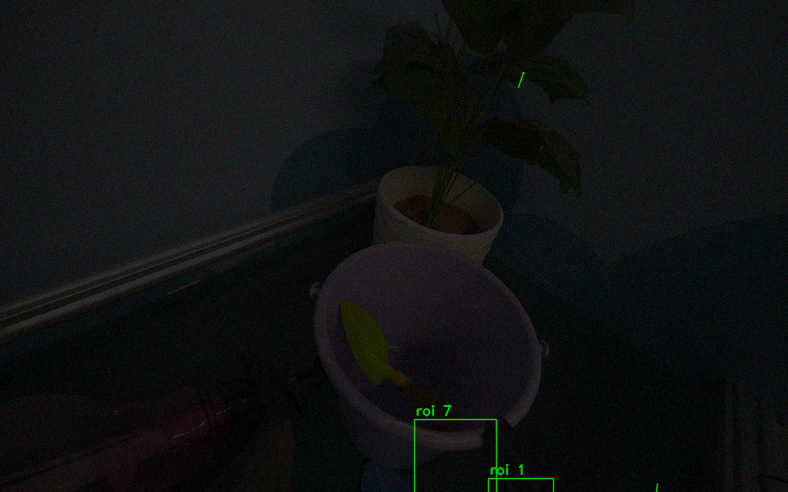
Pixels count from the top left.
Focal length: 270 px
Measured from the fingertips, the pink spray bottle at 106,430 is 26.6 centimeters away.
